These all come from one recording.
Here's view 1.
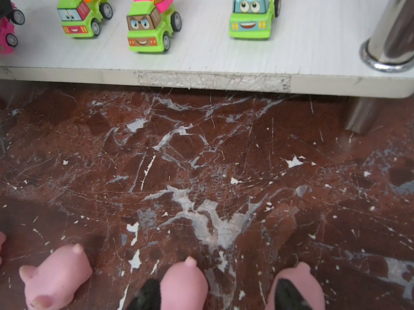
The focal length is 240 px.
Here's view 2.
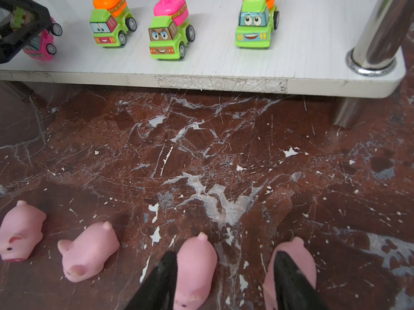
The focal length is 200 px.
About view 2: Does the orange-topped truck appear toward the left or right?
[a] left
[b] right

a

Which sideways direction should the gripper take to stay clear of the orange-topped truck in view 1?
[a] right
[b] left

a

